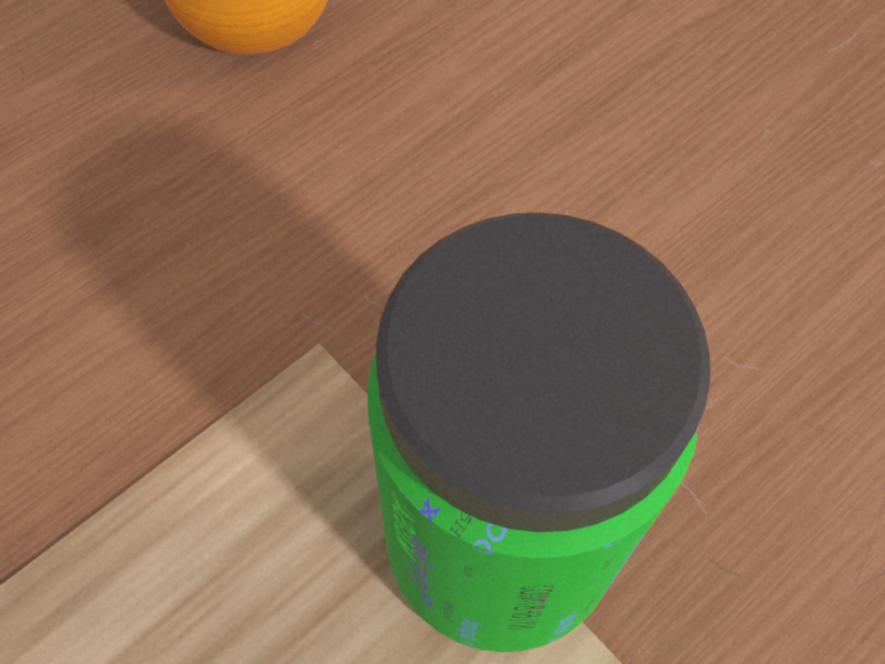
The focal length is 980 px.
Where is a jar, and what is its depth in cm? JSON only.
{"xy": [529, 421], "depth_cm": 16.1}
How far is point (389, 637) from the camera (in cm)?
25.9
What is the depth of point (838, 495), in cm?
28.0
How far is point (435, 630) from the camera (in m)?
0.260
